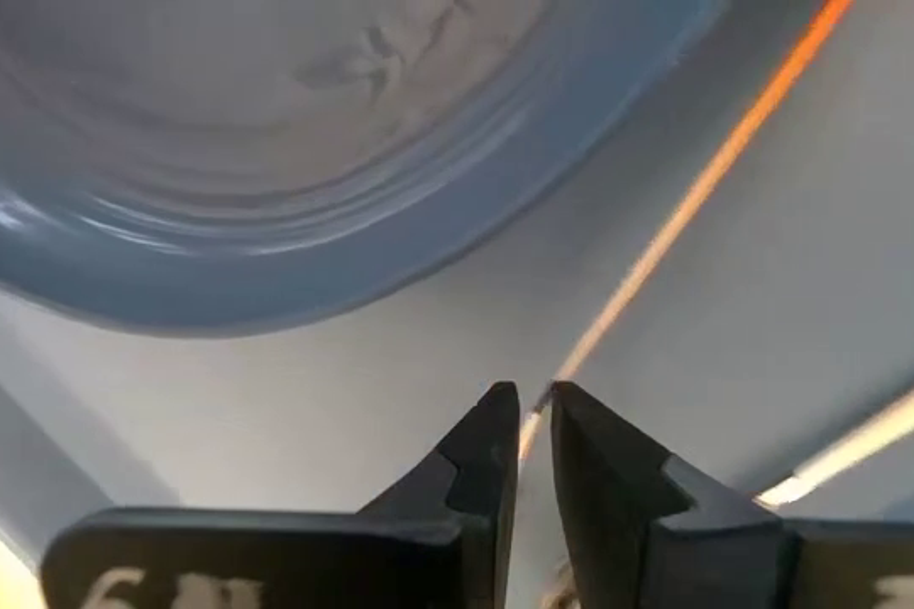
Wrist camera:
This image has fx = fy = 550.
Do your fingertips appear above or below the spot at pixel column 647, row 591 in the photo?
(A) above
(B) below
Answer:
A
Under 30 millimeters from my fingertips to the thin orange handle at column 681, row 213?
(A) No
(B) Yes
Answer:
A
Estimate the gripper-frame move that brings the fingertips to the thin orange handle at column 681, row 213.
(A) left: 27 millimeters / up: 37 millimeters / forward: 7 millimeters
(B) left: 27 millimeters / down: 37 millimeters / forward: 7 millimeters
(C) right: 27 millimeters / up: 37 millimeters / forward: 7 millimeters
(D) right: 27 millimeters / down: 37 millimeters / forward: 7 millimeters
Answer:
C
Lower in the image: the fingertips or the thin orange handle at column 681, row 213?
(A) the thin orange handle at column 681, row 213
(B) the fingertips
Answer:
B
